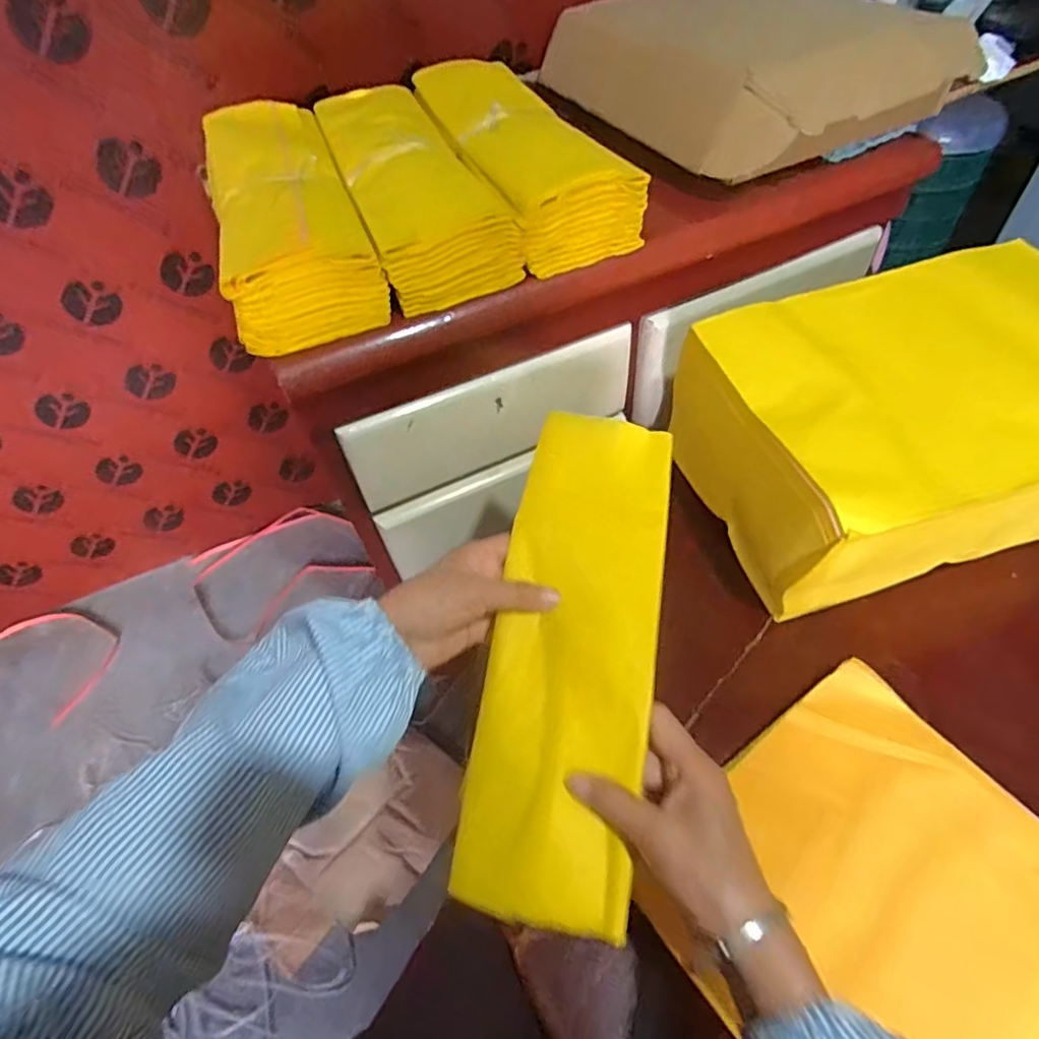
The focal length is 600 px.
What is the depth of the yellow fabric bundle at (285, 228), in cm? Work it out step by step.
Opposite edges: (246, 103), (319, 346)
Physical span ~ 24.8 cm
Span in pixels = sqrt((319 - 246)**2 + (346 - 103)**2) = 254 px
Depth = focal length * physical span / span in pixels = 600 * 24.8 / 254 = 58.6 cm
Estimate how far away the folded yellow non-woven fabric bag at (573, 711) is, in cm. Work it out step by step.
Opposite edges: (606, 418), (535, 928)
Physical span ~ 36.3 cm
Span in pixels = sqrt((606 - 535)**2 + (928 - 418)**2) = 515 px
Depth = focal length * physical span / span in pixels = 600 * 36.3 / 515 = 42.3 cm
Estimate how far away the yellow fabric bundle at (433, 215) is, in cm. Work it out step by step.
Opposite edges: (378, 87), (473, 300)
Physical span ~ 23.8 cm
Span in pixels = sqrt((473 - 378)**2 + (300 - 87)**2) = 233 px
Depth = focal length * physical span / span in pixels = 600 * 23.8 / 233 = 61.3 cm
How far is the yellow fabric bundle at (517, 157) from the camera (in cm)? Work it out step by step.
Opposite edges: (468, 59), (599, 262)
Physical span ~ 25.3 cm
Span in pixels = sqrt((599 - 468)**2 + (262 - 59)**2) = 242 px
Depth = focal length * physical span / span in pixels = 600 * 25.3 / 242 = 62.7 cm
